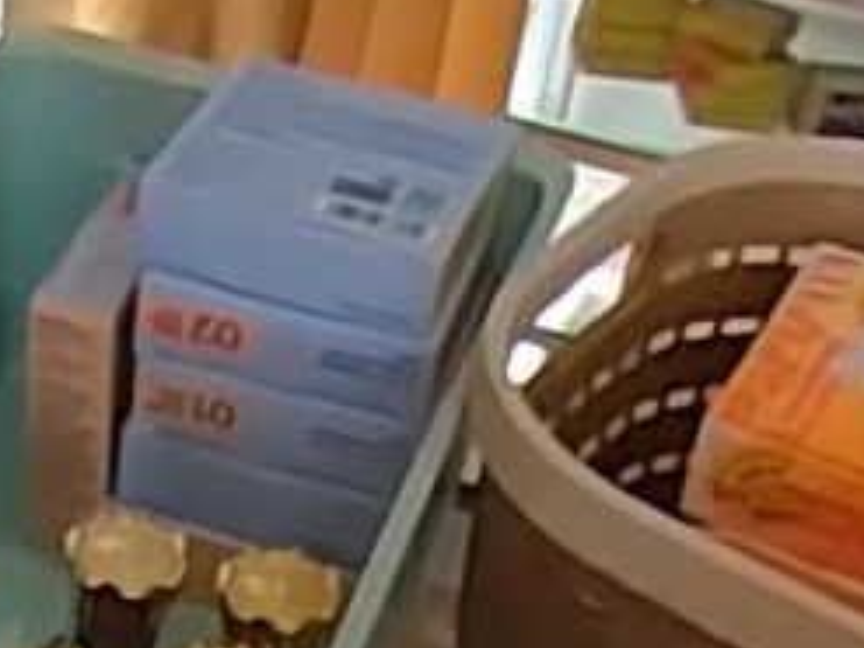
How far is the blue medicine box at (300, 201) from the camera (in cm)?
46.4
